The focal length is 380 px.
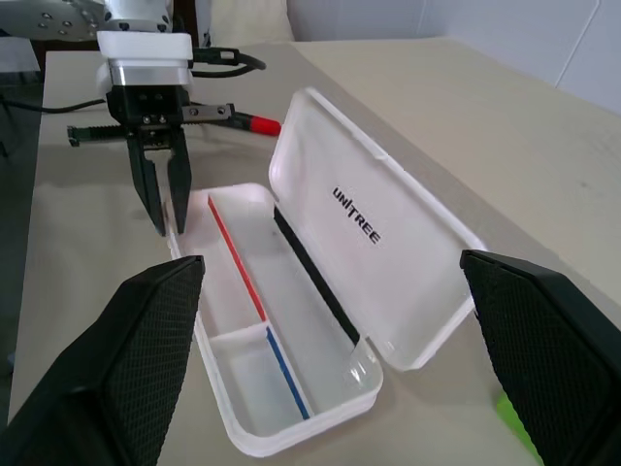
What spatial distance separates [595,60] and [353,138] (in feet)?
1.99

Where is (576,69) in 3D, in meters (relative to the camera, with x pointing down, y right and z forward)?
(-0.272, 0.451, 0.630)

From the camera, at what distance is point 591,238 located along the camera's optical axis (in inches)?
14.15

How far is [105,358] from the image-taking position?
0.06m

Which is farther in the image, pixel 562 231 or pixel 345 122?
pixel 562 231

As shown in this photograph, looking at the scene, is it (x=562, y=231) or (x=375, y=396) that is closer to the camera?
(x=375, y=396)

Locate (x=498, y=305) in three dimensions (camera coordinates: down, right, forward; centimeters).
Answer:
(1.6, 4.3, 8.4)

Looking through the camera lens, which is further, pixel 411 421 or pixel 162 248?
pixel 162 248

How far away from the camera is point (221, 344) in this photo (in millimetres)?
236

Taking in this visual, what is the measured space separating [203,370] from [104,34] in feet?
0.69

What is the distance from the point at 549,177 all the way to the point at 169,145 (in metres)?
0.41

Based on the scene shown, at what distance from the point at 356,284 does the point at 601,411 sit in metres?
0.19

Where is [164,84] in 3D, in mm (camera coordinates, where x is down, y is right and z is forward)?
(-100, -95, 257)

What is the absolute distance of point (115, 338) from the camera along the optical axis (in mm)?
62

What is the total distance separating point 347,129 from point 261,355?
5.90 inches

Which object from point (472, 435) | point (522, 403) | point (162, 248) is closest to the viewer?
point (522, 403)

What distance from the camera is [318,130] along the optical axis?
0.861ft

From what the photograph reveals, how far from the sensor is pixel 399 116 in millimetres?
520

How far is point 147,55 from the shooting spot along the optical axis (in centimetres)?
24.3

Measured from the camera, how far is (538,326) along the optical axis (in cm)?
7.0

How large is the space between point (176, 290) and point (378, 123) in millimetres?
460

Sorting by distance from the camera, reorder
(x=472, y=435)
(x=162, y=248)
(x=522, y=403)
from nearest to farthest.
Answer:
(x=522, y=403) < (x=472, y=435) < (x=162, y=248)

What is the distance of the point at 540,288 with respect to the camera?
7.0 centimetres
